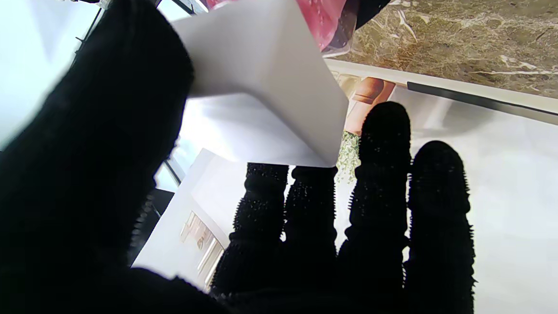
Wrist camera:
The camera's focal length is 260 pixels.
the depth at the point at <541, 51>?
(a) 616 mm
(b) 1245 mm
(c) 304 mm
Answer:
(c)
the depth at the lid seen at <261, 82>?
(a) 52 mm
(b) 102 mm
(c) 144 mm
(d) 73 mm
Answer:
(d)
the depth at the point at <514, 262>?
(a) 735 mm
(b) 219 mm
(c) 402 mm
(d) 120 mm
Answer:
(c)
the depth at the point at <370, 43>?
(a) 139 mm
(b) 214 mm
(c) 504 mm
(d) 328 mm
Answer:
(c)
